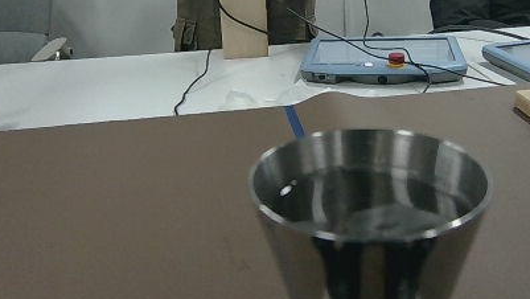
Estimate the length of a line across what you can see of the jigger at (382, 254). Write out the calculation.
Real size ≈ 6.1 cm
Endpoints: (274, 254), (467, 254)
Size in the image = 467 − 274 = 193 px
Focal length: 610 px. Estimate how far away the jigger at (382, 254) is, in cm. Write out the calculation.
Distance from the camera = focal length × real size / size in the image = 610 × 6.1 / 193 = 19.3 cm
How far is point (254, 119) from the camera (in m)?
0.649
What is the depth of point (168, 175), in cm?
52.7
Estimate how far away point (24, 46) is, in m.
2.071
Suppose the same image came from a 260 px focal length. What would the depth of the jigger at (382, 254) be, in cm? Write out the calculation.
Distance from the camera = focal length × real size / size in the image = 260 × 6.1 / 193 = 8.2 cm
